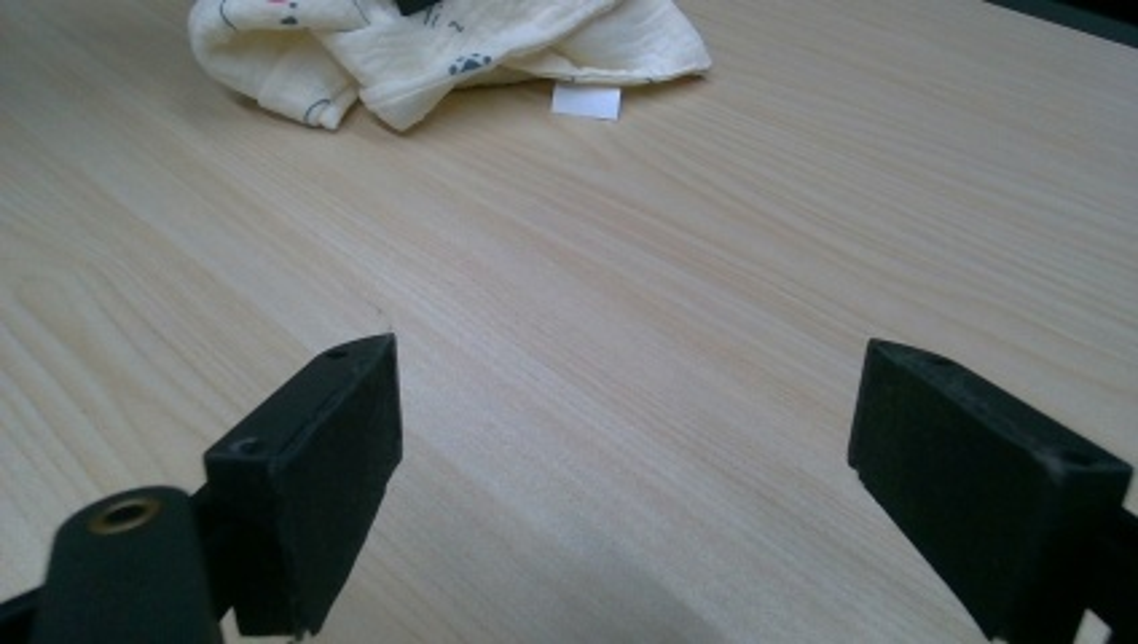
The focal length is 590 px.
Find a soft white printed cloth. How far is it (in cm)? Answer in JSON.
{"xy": [309, 55], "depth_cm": 22.7}
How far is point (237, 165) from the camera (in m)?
0.21
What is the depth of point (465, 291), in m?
0.18
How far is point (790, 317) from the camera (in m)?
0.19
